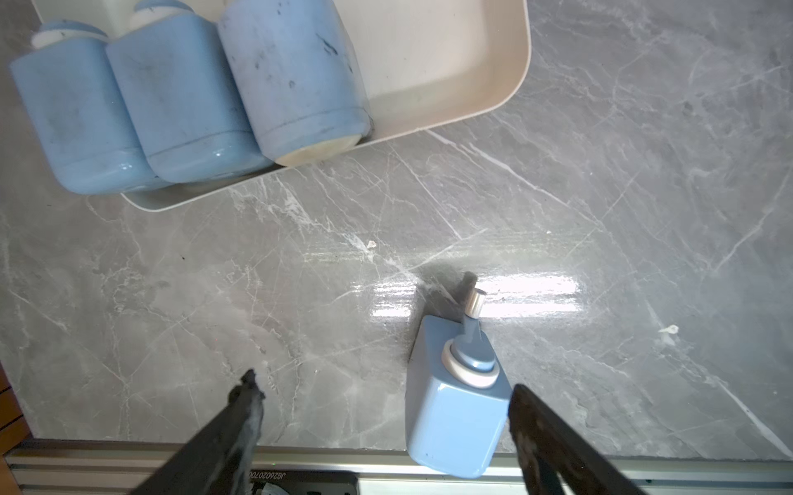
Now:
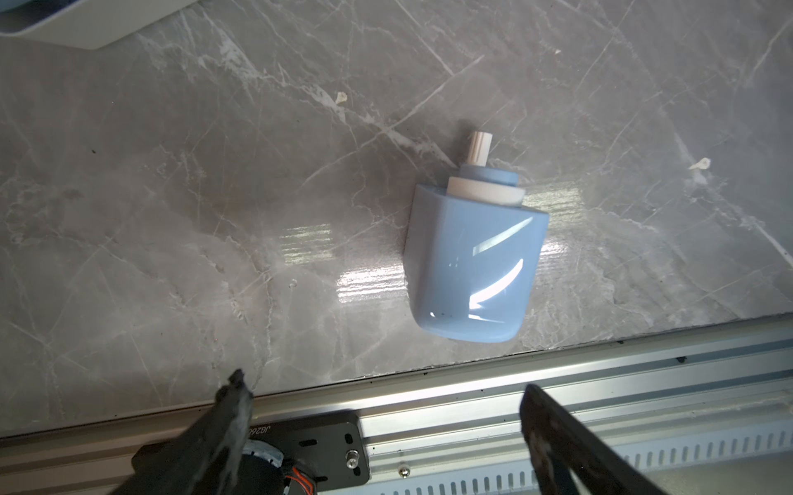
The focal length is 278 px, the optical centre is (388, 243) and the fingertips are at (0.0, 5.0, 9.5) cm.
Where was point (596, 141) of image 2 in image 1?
[577, 300]
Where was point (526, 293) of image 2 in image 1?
[489, 454]
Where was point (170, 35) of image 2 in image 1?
[250, 189]
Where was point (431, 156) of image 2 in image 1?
[438, 294]
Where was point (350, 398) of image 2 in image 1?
[352, 462]
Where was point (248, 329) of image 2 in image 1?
[278, 397]
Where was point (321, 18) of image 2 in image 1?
[362, 190]
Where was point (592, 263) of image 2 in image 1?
[568, 392]
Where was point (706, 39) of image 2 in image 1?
[677, 237]
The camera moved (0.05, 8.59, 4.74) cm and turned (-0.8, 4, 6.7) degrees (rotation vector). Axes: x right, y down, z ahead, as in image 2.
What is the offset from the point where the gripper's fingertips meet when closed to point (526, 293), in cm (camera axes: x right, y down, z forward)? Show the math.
Same point in image 1: (489, 454)
Lens distortion: small, but non-square pixels can throw off triangulation
Estimated depth ≈ 12.6 cm
Right of the camera ≈ 6.3 cm
Down from the camera ≈ 2.1 cm
From the fingertips = (right, down, depth) − fingertips = (6.3, 2.1, 12.6) − (0.0, 5.0, 9.5) = (6.3, -2.9, 3.1) cm
If I closed now, would that point be between the fingertips? no
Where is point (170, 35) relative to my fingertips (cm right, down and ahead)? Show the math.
Same point in image 1: (250, 189)
Lens distortion: small
With the camera's turn undone = (250, 189) rotated by (0.8, -4, -6.7) degrees = (219, 201)
Parallax in y = 201 − 35 = 166 px
Pixels from centre = 201 − 243 = -42 px
Depth = (focal length × move down − pixels from centre × move ahead) / parallax = (278 × 8.59 − (-42) × 4.74) / 166 = (2388.02 − (-199.08)) / 166 = 2587.1 / 166 = 15.6 cm
Right of the camera ≈ -12.3 cm
Down from the camera ≈ -11.0 cm
From the fingertips = (right, down, depth) − fingertips = (-12.3, -11.0, 15.6) − (0.0, 5.0, 9.5) = (-12.3, -16.0, 6.1) cm
If I closed now, would that point be between the fingertips? no
